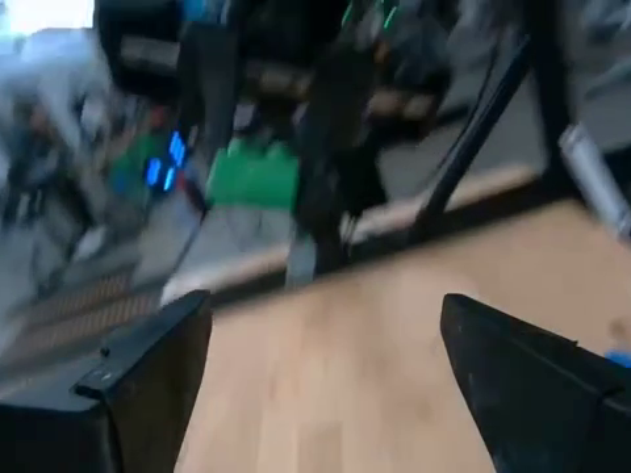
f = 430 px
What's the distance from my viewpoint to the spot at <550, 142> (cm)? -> 61.0 centimetres
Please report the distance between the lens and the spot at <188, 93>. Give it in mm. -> 224 millimetres
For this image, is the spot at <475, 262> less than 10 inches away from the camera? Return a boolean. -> False
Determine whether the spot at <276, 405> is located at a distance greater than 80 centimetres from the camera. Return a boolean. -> False
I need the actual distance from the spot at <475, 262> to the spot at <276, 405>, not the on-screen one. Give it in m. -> 0.332 metres
